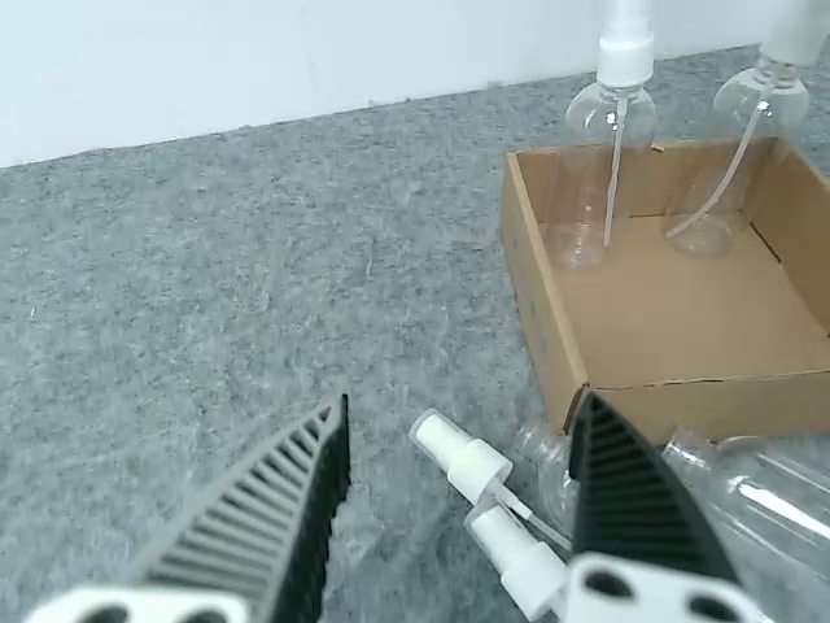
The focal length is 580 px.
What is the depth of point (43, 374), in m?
0.290
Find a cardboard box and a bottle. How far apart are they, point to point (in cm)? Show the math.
Cardboard box: pixel (710, 347), depth ~ 28.6 cm
Bottle: pixel (612, 117), depth ~ 26.2 cm
Offset across the image ~ 11.8 cm
Depth offset = 28.6 - 26.2 = 2.4 cm
Straight-line distance = sqrt(offset across the image**2 + depth offset**2) = sqrt(11.8**2 + 2.4**2) = 12.0 cm
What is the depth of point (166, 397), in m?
0.278
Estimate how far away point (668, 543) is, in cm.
8.5
